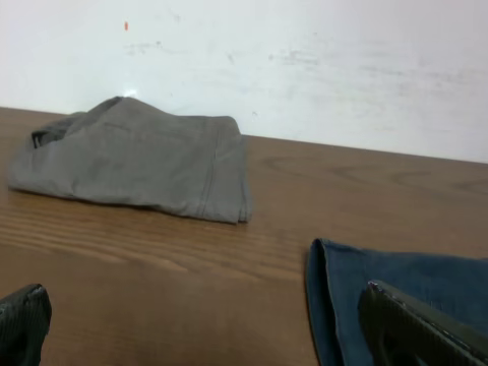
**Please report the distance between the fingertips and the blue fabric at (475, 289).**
335 mm.

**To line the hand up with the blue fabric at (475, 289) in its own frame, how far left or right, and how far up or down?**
252 mm right and 151 mm down.

